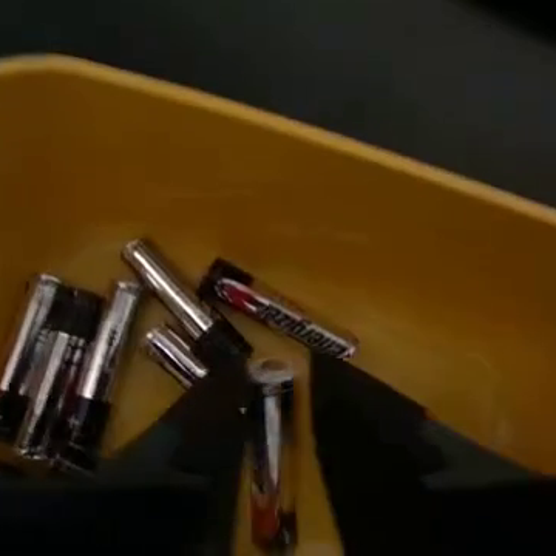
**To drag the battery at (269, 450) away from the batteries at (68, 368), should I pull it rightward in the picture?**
yes

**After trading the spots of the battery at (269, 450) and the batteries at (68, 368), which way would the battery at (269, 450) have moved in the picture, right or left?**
left

